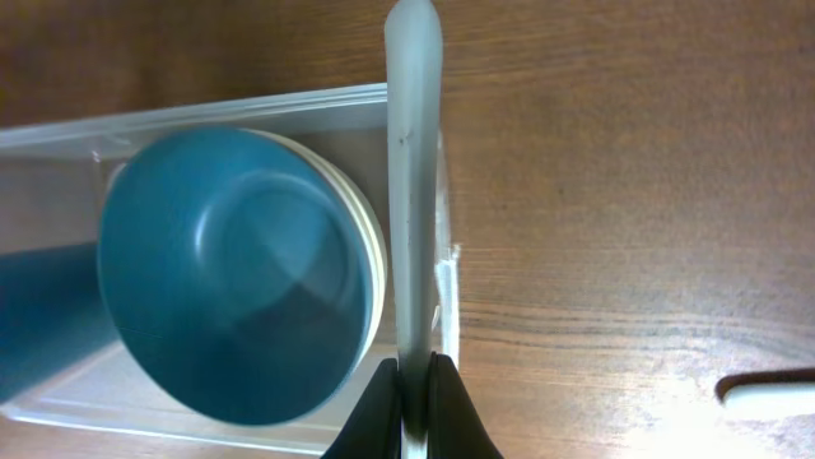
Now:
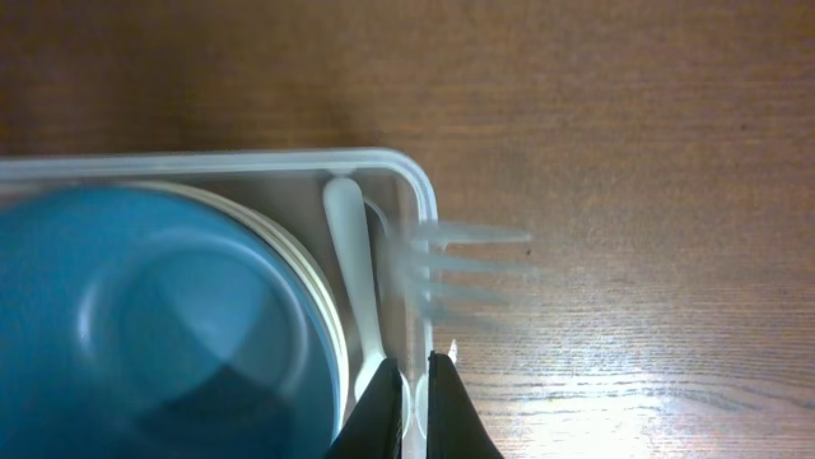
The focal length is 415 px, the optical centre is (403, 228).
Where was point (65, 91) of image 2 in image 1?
[181, 72]
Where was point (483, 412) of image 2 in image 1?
[520, 343]
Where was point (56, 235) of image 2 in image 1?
[174, 172]
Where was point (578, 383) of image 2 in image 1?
[615, 319]
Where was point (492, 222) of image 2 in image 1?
[524, 163]
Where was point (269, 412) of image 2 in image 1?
[329, 323]
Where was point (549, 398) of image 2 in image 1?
[585, 333]
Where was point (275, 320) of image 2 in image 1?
[333, 247]
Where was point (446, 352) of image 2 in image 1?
[484, 285]
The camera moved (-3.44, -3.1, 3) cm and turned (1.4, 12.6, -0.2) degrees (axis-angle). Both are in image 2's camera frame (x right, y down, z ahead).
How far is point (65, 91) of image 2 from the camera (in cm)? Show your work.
Same point in image 1: (181, 72)
Lens distortion: small
Corrected for the turn = (181, 72) rotated by (-1.4, -12.6, 0.2) degrees = (49, 58)
Shift in y = 58 - 91 = -33 px
Pixels from centre = 58 - 228 = -170 px
Depth = (focal length · move down - pixels from centre · move ahead) / shift = (415 · (-3.1) - (-170) · 3) / (-33) = (-1286.5 - (-510)) / (-33) = -776.5 / (-33) = 23.5 cm
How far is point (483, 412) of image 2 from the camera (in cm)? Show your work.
Same point in image 1: (520, 343)
Lens distortion: small
Corrected for the turn = (520, 343) rotated by (-1.4, -12.6, 0.2) degrees = (426, 350)
Shift in y = 350 - 412 = -62 px
Pixels from centre = 350 - 228 = 122 px
Depth = (focal length · move down - pixels from centre · move ahead) / shift = (415 · (-3.1) - 122 · 3) / (-62) = (-1286.5 - 366) / (-62) = -1652.5 / (-62) = 26.7 cm
